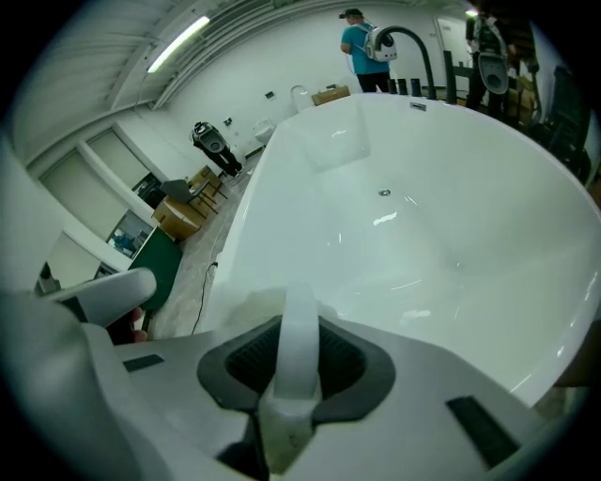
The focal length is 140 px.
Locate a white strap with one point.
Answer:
(298, 348)

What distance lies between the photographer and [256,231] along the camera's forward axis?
0.229 meters

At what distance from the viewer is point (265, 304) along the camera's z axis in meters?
0.191

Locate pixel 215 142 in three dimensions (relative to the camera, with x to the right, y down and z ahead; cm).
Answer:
(-138.1, -168.0, 178.9)

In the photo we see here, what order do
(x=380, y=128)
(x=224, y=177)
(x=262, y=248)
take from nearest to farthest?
(x=262, y=248)
(x=380, y=128)
(x=224, y=177)

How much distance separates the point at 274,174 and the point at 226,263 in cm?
30.9

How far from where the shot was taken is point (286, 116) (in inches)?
95.83

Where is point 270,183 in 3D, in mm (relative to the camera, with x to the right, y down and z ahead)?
(-76, -158, 337)

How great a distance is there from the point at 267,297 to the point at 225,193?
8.267 ft

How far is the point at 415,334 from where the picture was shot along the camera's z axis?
0.334 m

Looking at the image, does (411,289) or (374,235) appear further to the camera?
(374,235)

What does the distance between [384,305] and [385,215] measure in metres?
0.420

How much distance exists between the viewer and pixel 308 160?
40.10 inches

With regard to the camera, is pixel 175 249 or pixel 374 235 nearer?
pixel 374 235

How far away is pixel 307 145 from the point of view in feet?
3.174

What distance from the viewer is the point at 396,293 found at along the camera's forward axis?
0.432 m

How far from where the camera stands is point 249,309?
0.544ft

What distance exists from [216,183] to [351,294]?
3.058m
